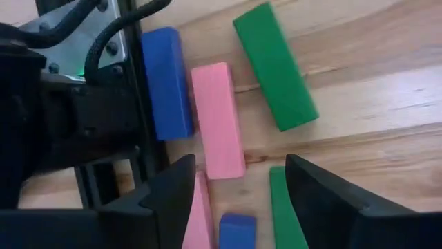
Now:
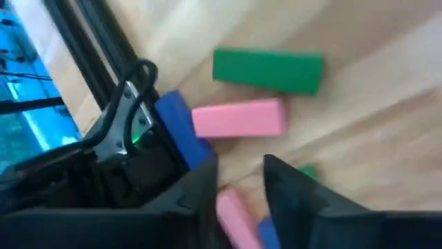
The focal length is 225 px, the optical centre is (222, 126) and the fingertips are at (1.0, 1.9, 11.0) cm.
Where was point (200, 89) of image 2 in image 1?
[204, 42]
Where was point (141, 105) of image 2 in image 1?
[121, 30]
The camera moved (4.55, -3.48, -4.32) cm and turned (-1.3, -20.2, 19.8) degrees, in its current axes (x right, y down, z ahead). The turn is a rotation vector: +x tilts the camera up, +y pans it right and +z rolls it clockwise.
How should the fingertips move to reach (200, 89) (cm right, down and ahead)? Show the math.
Same point in image 1: (204, 42)
Lens distortion: small
Corrected for the turn = (204, 42) rotated by (1.3, 20.2, -19.8) degrees = (254, 33)
Shift in y = 33 - 89 = -56 px
Pixels from centre = 33 - 126 = -93 px
Depth = (focal length * move down - pixels from centre * move ahead) / shift = (225 * (-3.48) - (-93) * (-4.32)) / (-56) = (-783 - 401.76) / (-56) = -1184.76 / (-56) = 21.2 cm
Right of the camera = (x - centre x) * depth / focal length = (200 - 222) * 21.2 / 225 = -2.1 cm
Down from the camera = (y - centre y) * depth / focal length = (89 - 126) * 21.2 / 225 = -3.5 cm
Offset = (right, down, depth) - fingertips = (-2.1, -3.5, 21.2) - (1.0, 1.9, 11.0) = (-3.1, -5.4, 10.2) cm
If I closed now, would that point be between the fingertips? no
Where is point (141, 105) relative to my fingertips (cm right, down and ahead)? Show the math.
Same point in image 1: (121, 30)
Lens distortion: small
Corrected for the turn = (121, 30) rotated by (1.3, 20.2, -19.8) degrees = (181, 58)
Shift in y = 58 - 105 = -47 px
Pixels from centre = 58 - 126 = -68 px
Depth = (focal length * move down - pixels from centre * move ahead) / shift = (225 * (-3.48) - (-68) * (-4.32)) / (-47) = (-783 - 293.76) / (-47) = -1076.76 / (-47) = 22.9 cm
Right of the camera = (x - centre x) * depth / focal length = (141 - 222) * 22.9 / 225 = -8.2 cm
Down from the camera = (y - centre y) * depth / focal length = (105 - 126) * 22.9 / 225 = -2.1 cm
Offset = (right, down, depth) - fingertips = (-8.2, -2.1, 22.9) - (1.0, 1.9, 11.0) = (-9.2, -4.0, 11.9) cm
If I closed now, would that point be between the fingertips? no
